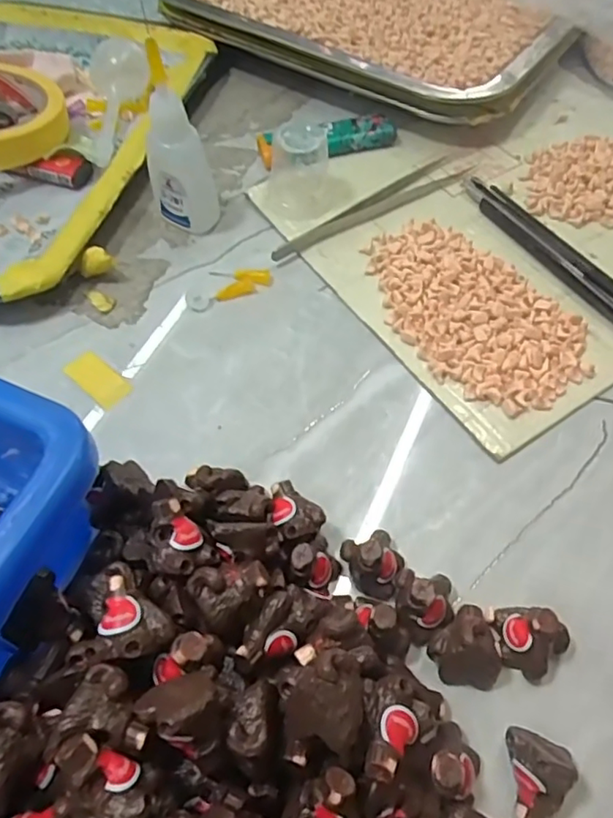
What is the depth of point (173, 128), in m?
0.262
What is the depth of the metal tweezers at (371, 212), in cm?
30.1
